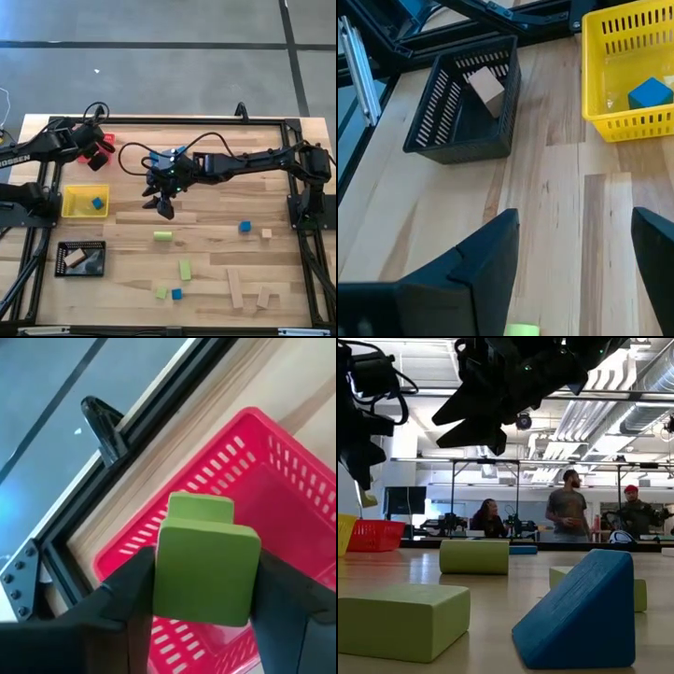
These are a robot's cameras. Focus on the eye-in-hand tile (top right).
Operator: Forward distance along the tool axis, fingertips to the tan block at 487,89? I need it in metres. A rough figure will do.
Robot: 0.28 m.
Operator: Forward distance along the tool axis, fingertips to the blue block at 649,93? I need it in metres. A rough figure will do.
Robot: 0.19 m.
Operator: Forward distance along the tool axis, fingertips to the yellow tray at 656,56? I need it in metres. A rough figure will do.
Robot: 0.27 m.
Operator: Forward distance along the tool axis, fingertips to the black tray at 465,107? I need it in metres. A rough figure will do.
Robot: 0.31 m.
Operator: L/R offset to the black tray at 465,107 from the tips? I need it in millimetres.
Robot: 125 mm to the left.
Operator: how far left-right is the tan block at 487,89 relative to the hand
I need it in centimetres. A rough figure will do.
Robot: 9 cm to the left.
